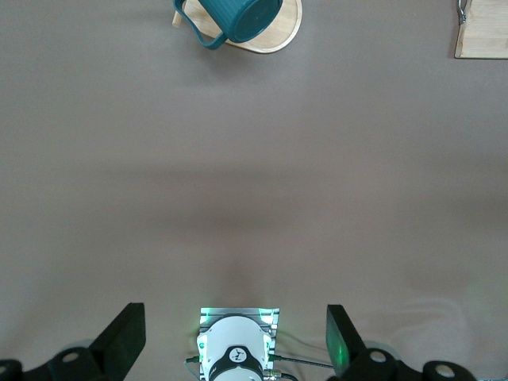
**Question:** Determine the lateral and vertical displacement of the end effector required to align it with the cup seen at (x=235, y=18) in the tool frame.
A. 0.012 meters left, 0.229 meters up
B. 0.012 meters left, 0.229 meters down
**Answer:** A. 0.012 meters left, 0.229 meters up

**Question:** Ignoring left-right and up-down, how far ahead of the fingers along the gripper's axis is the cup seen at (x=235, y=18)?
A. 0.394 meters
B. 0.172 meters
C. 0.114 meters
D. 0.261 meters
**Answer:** B. 0.172 meters

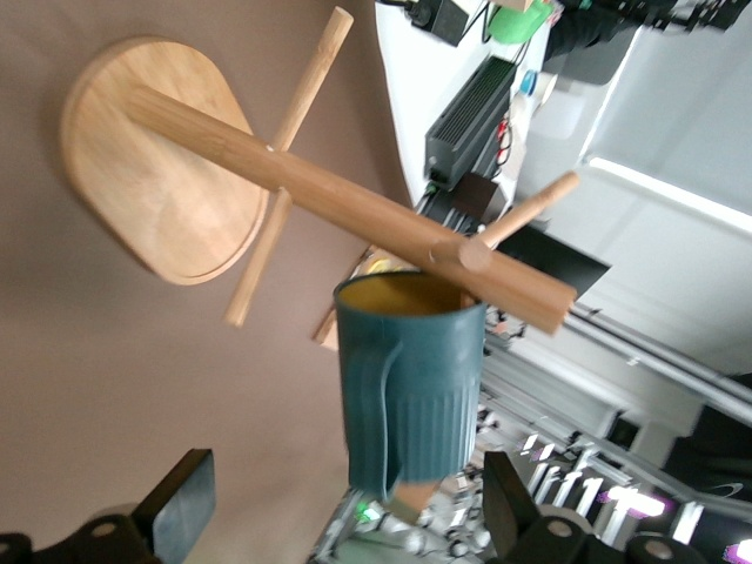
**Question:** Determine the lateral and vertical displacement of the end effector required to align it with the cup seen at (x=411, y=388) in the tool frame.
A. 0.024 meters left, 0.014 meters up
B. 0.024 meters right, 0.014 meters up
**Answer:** B. 0.024 meters right, 0.014 meters up

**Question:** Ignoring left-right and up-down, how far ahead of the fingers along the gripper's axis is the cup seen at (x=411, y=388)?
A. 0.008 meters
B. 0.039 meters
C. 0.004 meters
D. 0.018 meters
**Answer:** B. 0.039 meters

